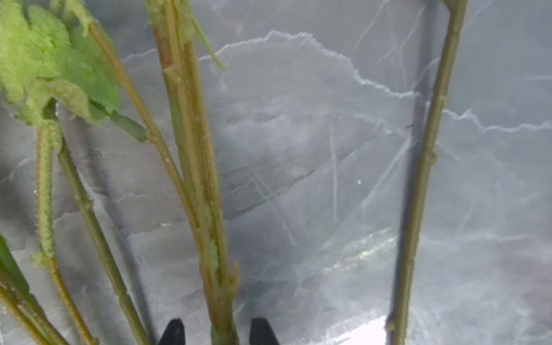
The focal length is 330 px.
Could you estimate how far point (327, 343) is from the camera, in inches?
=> Roughly 5.0 inches from the viewpoint.
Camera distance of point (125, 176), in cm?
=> Its depth is about 11.6 centimeters.
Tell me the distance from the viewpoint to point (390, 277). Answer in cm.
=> Somewhere near 12.7 centimeters.
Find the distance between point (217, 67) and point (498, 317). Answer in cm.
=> Estimated: 12.7 centimeters.
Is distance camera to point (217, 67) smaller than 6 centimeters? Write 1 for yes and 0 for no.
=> 0
